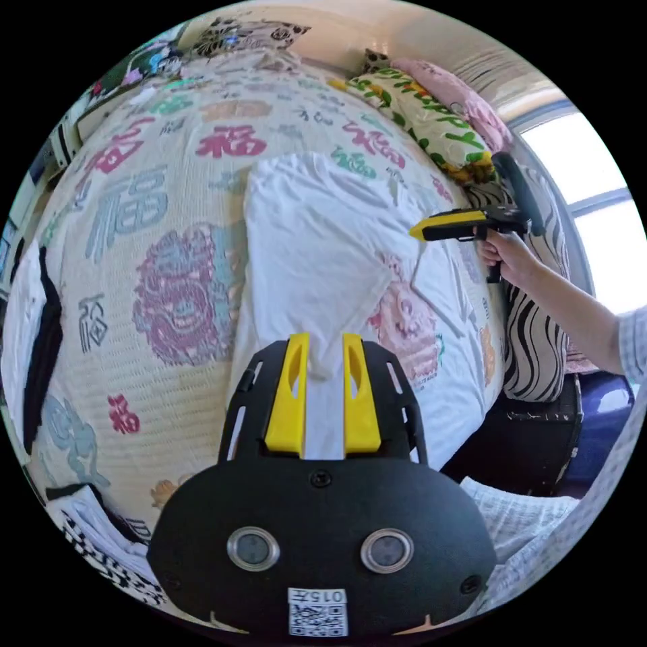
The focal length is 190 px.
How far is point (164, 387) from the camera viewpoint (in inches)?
6.44

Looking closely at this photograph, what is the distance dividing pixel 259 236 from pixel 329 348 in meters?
0.178

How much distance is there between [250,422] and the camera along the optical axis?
0.218ft

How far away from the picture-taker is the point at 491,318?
53.6cm

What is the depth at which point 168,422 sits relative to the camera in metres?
0.160

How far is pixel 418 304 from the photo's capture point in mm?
332

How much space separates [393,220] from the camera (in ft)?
1.098

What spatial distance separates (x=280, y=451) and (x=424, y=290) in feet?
1.225

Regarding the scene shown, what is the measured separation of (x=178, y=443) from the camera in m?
0.162

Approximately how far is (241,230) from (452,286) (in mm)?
464

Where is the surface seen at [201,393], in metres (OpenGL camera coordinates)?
(-0.143, -0.072, -0.181)

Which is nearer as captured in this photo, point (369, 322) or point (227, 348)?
point (227, 348)

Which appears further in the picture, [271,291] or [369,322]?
[369,322]

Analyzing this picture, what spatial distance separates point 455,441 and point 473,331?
0.295m

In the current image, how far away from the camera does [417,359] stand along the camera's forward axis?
31.6 cm

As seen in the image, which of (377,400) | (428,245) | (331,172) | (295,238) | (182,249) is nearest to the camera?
(377,400)

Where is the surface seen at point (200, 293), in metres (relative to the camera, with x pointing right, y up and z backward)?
(-0.147, 0.042, -0.190)

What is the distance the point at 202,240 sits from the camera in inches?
7.68

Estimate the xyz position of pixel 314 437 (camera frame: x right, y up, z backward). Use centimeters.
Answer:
(-1.6, -13.4, -21.6)

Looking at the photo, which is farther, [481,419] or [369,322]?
[481,419]

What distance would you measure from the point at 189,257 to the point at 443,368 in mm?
479

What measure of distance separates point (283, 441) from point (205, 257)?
22.9 cm

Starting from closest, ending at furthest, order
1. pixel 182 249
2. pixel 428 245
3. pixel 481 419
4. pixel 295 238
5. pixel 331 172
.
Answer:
pixel 182 249 < pixel 295 238 < pixel 331 172 < pixel 428 245 < pixel 481 419
